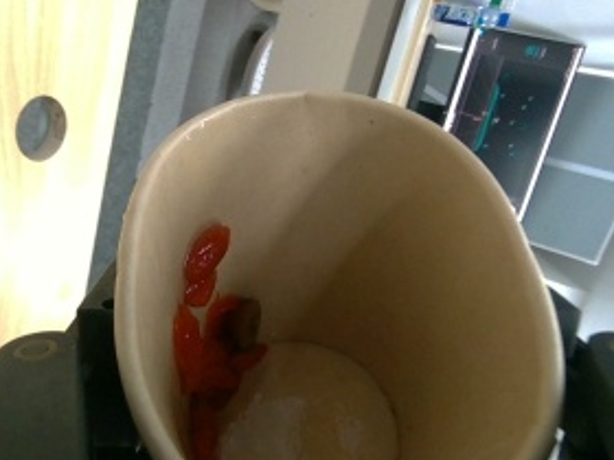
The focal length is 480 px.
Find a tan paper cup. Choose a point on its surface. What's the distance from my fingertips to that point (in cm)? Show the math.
Where the fingertips would meet: at (301, 266), depth ≈ 11.2 cm
Tan paper cup: at (380, 257), depth ≈ 12.1 cm
Ahead = object depth - fingertip depth = 12.1 - 11.2 = 0.9 cm
Right of the fingertips ≈ 2.1 cm
Down from the fingertips ≈ -0.1 cm
Total distance = √(ahead² + right² + down²) = √(0.9² + 2.1² + (-0.1)²) = 2.3 cm
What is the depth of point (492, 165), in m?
1.631
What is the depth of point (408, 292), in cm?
11.4
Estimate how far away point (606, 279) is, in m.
2.114
